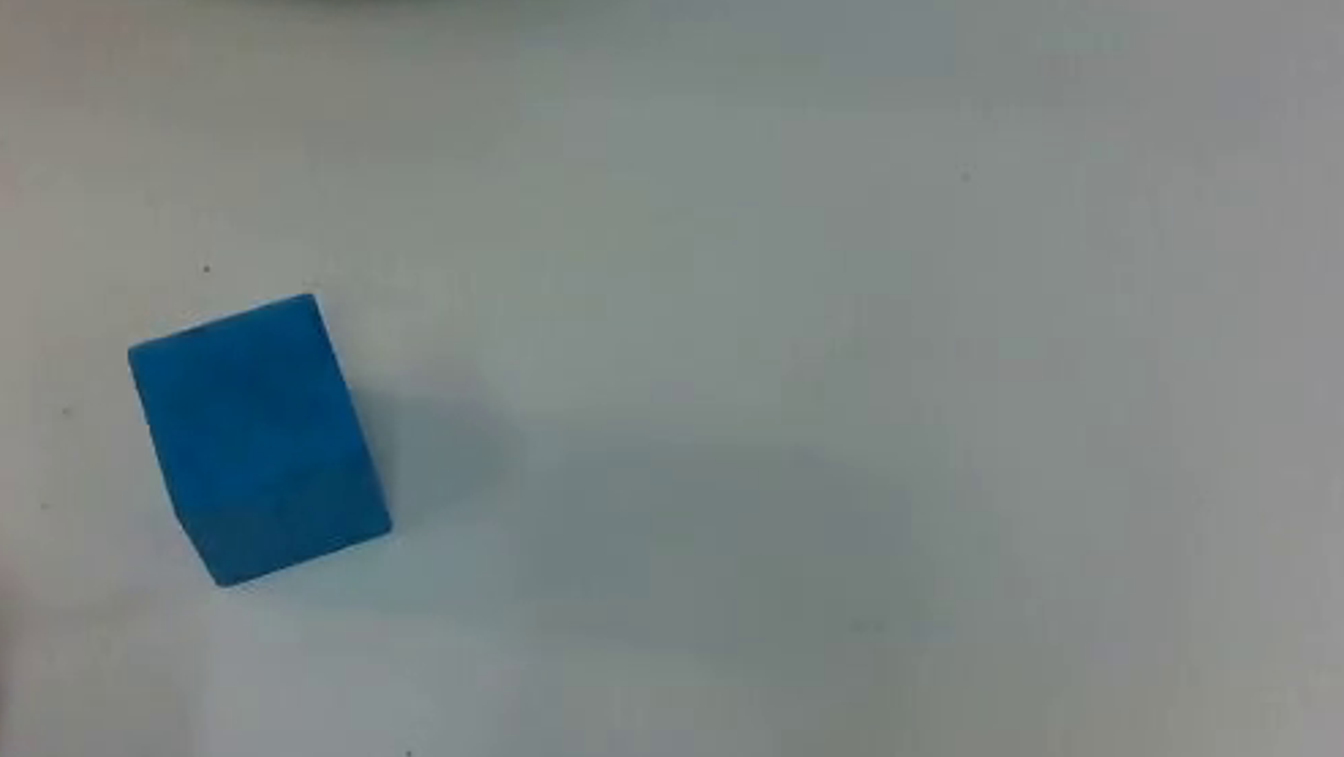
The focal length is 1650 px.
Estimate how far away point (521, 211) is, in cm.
48.8
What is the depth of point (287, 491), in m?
0.404
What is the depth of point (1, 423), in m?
0.460
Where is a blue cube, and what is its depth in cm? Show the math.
Pixel: (259, 442)
Edges: (217, 318), (298, 561)
Size in pixels = sqrt((298 - 217)**2 + (561 - 318)**2) = 256 px
Actual size ~ 6.6 cm
Depth = focal length * actual size / size in pixels = 1650 * 6.6 / 256 = 42.5 cm
